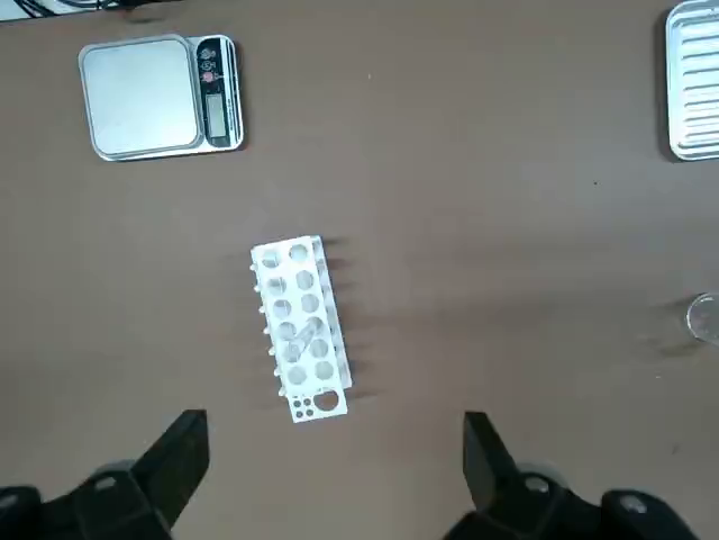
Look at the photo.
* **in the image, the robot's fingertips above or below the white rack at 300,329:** below
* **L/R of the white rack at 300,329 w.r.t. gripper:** left
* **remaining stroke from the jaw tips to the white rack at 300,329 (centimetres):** 37
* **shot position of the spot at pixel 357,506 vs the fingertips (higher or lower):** lower
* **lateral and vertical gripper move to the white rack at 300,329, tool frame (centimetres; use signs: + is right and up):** (-7, -6)
